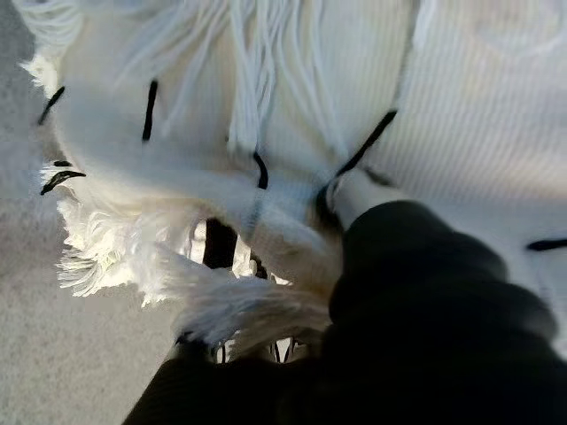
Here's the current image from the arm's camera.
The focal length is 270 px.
The distance between the lens and the point at (53,268) is 0.246 m.
